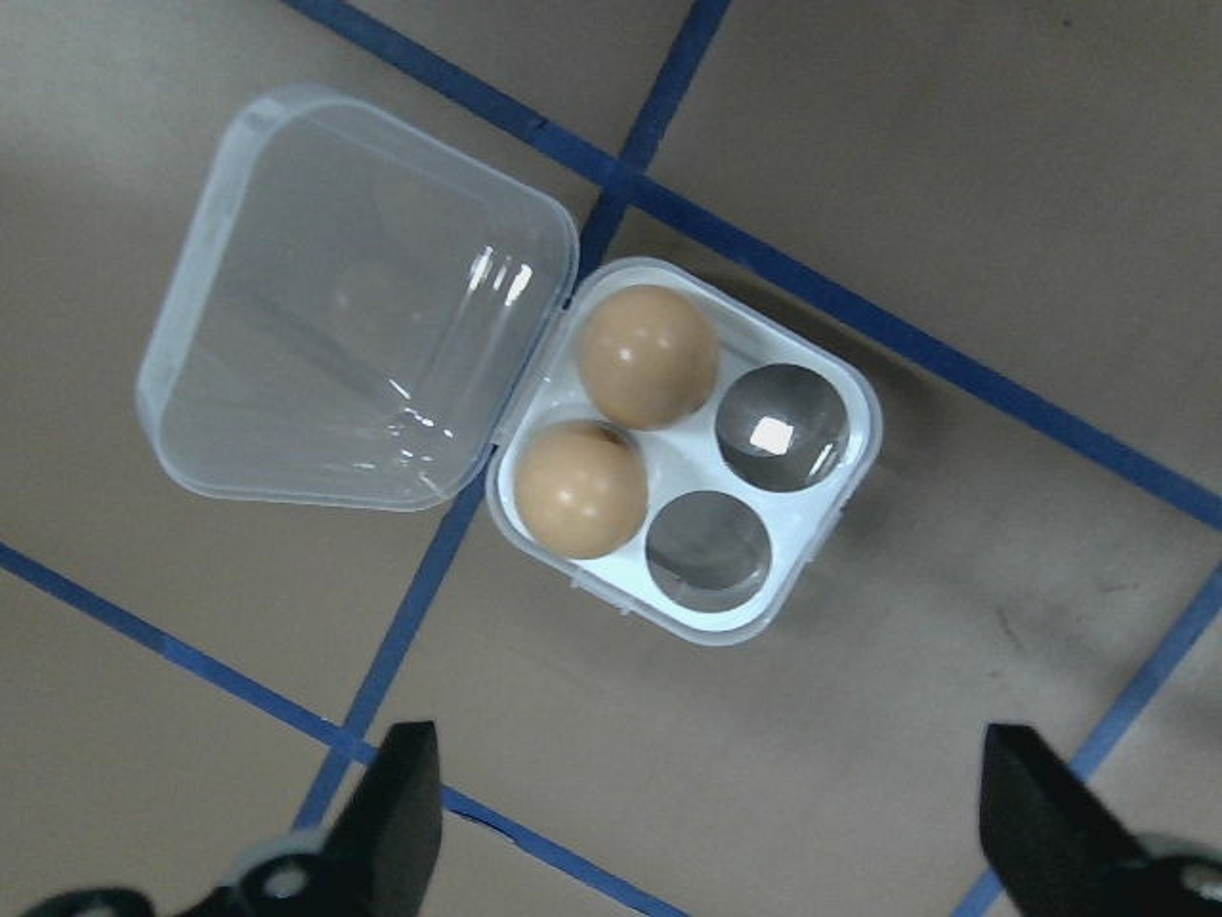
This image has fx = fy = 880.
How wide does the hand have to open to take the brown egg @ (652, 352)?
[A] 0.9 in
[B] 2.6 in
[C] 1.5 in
C
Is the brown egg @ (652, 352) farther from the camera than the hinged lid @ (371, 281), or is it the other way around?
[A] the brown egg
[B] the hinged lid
B
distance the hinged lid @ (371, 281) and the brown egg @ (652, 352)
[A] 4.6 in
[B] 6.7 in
A
